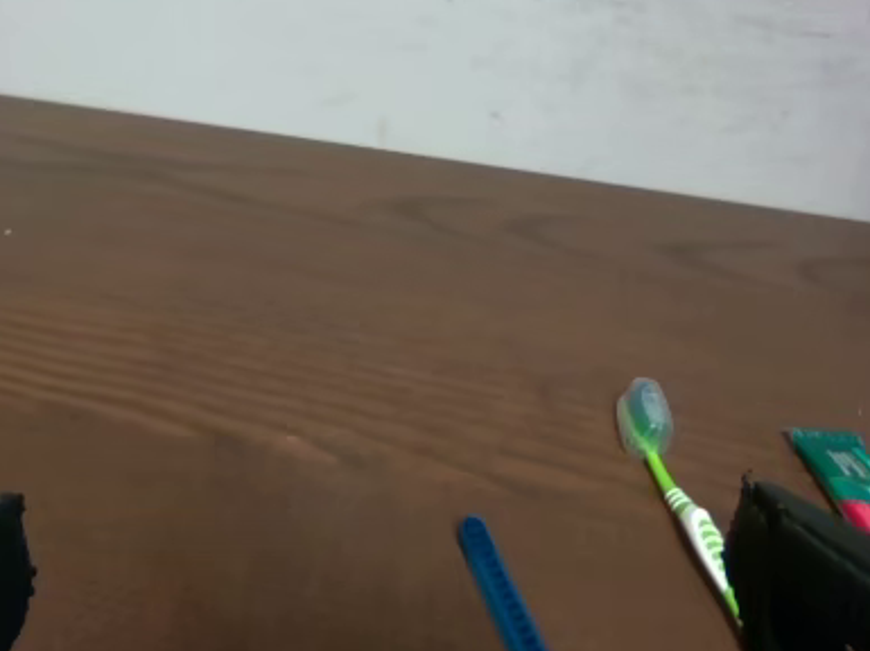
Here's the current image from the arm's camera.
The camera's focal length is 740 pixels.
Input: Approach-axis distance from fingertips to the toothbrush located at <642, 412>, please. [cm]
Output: Around 20.7 centimeters.
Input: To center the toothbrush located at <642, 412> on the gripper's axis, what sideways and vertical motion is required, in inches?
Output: 5.1 inches right, 5.5 inches down.
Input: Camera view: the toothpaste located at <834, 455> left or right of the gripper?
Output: Right.
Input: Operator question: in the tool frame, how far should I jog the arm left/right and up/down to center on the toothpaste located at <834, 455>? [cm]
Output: 22.1 centimeters right, 15.8 centimeters down.
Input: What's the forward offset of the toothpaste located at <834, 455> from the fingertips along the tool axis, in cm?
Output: Around 19.7 centimeters.
